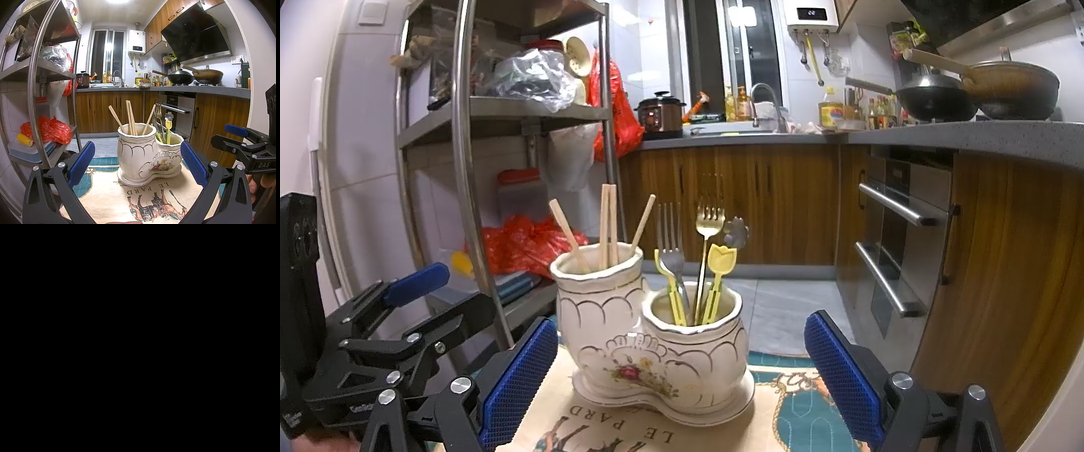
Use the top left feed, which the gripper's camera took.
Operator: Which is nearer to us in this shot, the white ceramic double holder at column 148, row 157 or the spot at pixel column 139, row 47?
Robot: The white ceramic double holder at column 148, row 157
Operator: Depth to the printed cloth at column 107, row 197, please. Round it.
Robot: 0.18 m
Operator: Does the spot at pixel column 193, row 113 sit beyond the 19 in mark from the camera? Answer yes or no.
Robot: Yes
